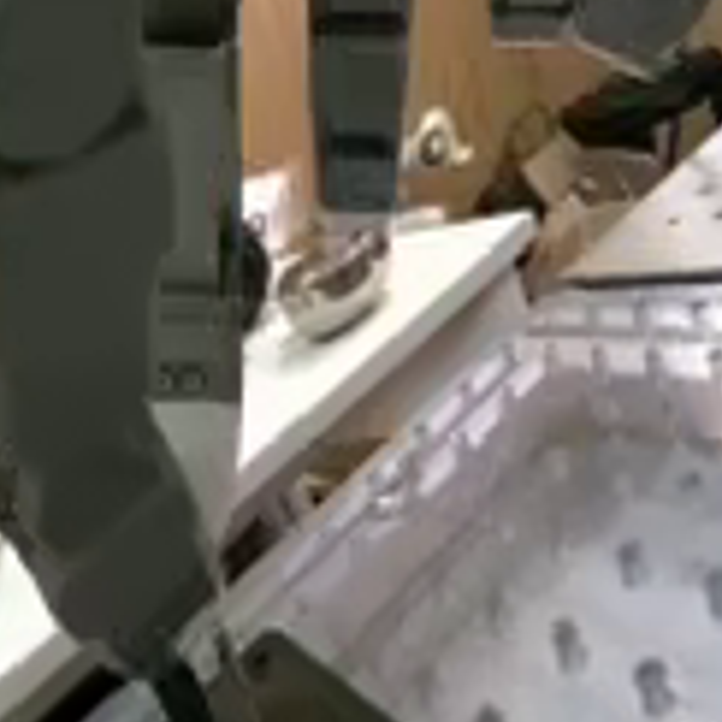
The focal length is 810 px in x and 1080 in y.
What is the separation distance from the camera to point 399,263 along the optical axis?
0.831 m

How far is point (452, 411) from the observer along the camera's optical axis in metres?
0.327

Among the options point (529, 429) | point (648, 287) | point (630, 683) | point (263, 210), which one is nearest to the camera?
point (630, 683)

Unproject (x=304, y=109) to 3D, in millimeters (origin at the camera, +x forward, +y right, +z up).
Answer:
(2792, -197, 657)

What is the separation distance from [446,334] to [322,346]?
11.6 cm

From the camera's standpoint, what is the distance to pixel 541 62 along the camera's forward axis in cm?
345.6

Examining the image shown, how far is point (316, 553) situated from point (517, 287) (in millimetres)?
491

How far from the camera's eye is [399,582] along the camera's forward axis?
25.1 cm

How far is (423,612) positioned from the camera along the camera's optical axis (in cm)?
23.2

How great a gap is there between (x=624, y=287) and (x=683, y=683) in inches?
7.48

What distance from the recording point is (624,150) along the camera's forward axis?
99.05 inches

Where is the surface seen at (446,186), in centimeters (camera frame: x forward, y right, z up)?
(322.9, 33.5, 52.2)

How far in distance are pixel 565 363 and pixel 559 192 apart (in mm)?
2506

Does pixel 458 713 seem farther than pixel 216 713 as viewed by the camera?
No

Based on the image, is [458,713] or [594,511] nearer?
[458,713]

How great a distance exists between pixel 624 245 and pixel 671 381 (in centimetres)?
11.9

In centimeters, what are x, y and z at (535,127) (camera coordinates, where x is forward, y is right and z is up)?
(342.4, 72.5, 73.8)

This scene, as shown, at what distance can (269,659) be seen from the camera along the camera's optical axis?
23.4 cm

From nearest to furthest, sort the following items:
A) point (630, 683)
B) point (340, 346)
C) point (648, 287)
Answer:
point (630, 683) → point (648, 287) → point (340, 346)

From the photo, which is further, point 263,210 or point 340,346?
point 263,210

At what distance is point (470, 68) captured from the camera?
3.326m

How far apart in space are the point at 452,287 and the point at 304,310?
0.137 metres

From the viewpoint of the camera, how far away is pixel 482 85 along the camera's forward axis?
11.008 ft
